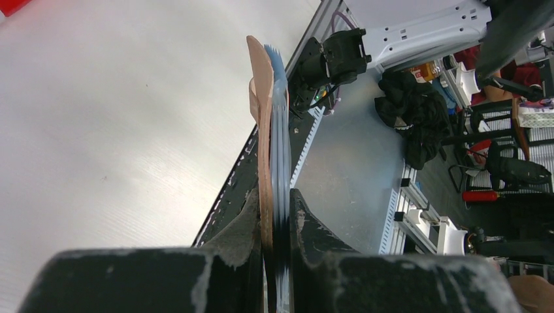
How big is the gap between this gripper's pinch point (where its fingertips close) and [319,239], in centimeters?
6.9

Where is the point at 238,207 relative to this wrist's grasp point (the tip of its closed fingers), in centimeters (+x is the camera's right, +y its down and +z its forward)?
(-6.7, 6.2, 30.9)

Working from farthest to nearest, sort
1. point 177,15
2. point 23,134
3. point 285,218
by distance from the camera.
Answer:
point 177,15 > point 23,134 > point 285,218

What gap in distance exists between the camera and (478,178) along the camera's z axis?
400.1 cm

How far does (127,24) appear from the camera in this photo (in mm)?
377

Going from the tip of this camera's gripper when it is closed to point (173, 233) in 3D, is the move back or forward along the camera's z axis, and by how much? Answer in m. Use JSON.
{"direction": "forward", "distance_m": 0.235}

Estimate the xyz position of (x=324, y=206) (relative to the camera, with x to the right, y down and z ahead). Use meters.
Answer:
(0.091, 0.104, 0.598)

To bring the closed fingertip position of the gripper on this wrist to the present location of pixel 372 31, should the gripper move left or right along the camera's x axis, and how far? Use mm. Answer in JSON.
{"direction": "right", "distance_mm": 156}

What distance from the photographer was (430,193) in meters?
3.173

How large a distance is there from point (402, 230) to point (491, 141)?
374.4 centimetres

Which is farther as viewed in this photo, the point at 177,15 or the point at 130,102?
the point at 177,15

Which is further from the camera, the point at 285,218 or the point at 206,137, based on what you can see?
the point at 206,137

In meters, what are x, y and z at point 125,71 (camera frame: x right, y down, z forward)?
(-0.205, -0.113, 0.368)

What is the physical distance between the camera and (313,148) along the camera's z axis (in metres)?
0.597

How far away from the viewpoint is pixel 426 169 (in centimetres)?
318.0

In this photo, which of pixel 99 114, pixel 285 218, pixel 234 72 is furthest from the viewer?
pixel 234 72

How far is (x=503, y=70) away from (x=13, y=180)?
1.817 meters

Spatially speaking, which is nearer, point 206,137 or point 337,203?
point 206,137

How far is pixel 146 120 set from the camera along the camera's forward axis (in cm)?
37.9

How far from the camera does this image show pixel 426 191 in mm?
3081

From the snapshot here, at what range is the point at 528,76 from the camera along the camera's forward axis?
1.319 meters

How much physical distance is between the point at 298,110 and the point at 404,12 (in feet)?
1.369

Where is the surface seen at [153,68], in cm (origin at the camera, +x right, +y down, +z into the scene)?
(-17.9, -12.5, 39.4)

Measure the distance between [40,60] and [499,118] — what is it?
493.7cm

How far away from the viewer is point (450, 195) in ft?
11.837

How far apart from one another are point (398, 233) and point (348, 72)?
0.515m

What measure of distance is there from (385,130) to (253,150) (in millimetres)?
490
